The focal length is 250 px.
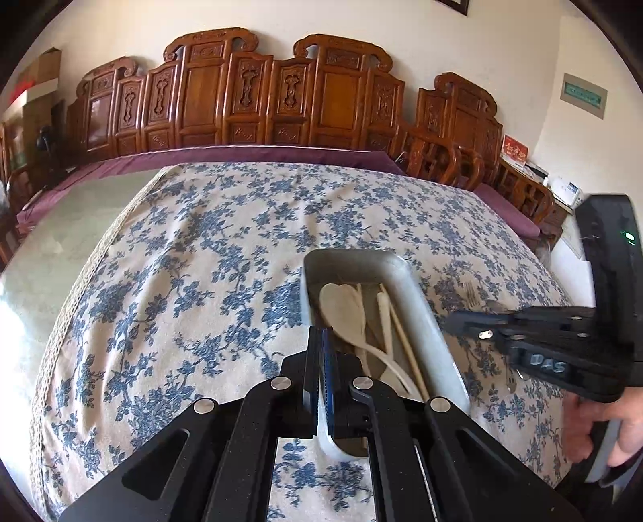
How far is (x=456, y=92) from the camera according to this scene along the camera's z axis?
1.013m

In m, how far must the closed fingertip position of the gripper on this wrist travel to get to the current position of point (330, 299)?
0.111

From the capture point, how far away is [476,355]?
0.256 meters

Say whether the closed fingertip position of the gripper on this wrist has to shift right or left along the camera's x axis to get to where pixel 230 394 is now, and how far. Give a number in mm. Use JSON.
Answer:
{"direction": "left", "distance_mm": 81}

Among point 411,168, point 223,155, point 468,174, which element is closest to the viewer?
point 468,174

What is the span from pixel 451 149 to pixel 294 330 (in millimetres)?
854

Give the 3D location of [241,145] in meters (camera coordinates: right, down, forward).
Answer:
(-0.380, -0.612, 1.028)

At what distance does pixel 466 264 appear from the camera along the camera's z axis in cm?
39.3

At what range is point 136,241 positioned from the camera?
1.019ft

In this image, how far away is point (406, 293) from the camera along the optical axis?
0.896 ft

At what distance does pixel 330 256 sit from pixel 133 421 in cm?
27.2

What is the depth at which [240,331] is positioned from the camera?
24.3 cm

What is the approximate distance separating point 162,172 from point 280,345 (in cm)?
54.7

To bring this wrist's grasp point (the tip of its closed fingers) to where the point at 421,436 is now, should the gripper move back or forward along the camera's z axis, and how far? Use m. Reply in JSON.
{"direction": "back", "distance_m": 0.069}

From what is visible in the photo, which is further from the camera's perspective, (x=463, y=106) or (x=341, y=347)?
(x=463, y=106)

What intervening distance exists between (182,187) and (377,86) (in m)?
1.140

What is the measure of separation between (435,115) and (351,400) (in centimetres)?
155.8

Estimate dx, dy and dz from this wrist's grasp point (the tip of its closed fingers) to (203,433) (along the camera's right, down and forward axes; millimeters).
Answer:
(-33, 10, -77)

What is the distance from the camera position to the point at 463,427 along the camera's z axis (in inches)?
2.07

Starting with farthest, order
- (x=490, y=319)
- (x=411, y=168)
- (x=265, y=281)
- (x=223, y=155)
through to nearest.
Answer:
(x=411, y=168) > (x=223, y=155) > (x=265, y=281) > (x=490, y=319)

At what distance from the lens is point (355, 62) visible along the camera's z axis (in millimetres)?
915

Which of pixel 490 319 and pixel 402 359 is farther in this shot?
pixel 402 359

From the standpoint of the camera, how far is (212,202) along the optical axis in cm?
41.7

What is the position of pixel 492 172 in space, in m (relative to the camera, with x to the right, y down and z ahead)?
(1.177, -0.691, 1.287)

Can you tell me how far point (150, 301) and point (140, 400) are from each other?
0.394 ft

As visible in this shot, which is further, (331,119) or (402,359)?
(331,119)

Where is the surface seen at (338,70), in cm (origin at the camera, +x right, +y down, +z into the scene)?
(8.9, -103.3, 93.9)
